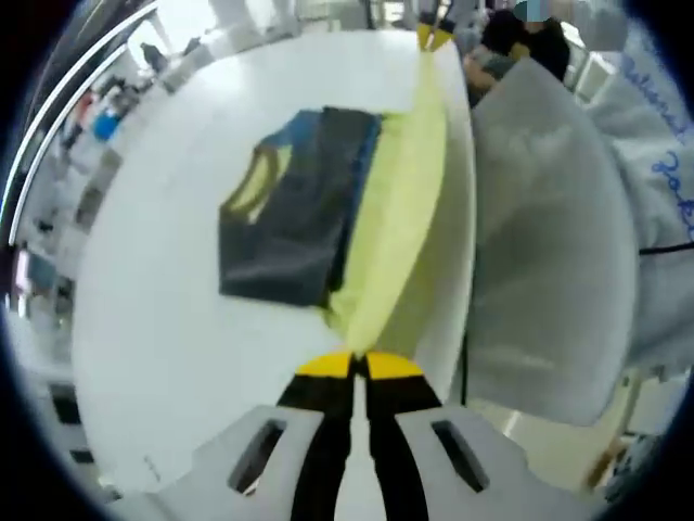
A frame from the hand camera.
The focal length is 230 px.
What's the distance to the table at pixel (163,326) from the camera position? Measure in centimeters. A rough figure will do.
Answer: I'd say 26 centimeters.
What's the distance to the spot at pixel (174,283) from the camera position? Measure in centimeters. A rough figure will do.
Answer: I'd say 28 centimeters.
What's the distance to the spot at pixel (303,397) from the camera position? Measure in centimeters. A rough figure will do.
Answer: I'd say 7 centimeters.
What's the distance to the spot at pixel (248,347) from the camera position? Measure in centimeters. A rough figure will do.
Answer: I'd say 24 centimeters.
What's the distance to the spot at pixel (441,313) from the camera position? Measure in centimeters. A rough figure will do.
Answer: I'd say 22 centimeters.
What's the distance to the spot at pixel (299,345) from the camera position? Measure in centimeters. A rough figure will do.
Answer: I'd say 23 centimeters.
